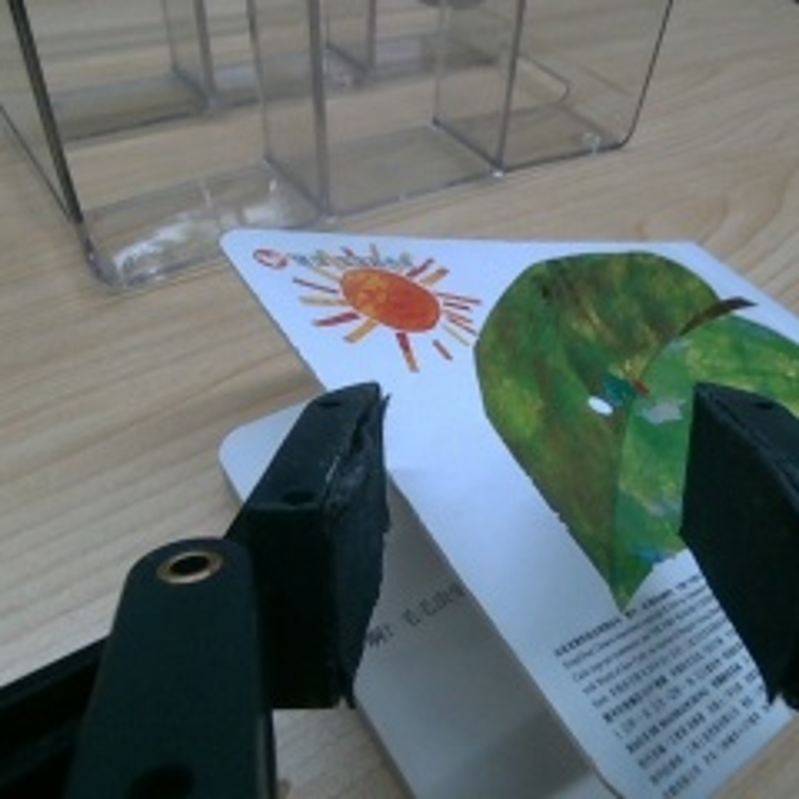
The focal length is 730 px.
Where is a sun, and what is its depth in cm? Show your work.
Location: (391, 297)
Opposite edges: (313, 265), (469, 339)
Size in pixels = sqrt((469 - 313)**2 + (339 - 265)**2) = 173 px
True size ~ 4.2 cm
Depth = focal length * true size / size in pixels = 730 * 4.2 / 173 = 17.7 cm
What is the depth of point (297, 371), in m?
0.22
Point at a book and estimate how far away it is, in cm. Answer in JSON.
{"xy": [557, 660], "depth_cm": 9.6}
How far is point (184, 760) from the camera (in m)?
0.05
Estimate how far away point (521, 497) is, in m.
0.13
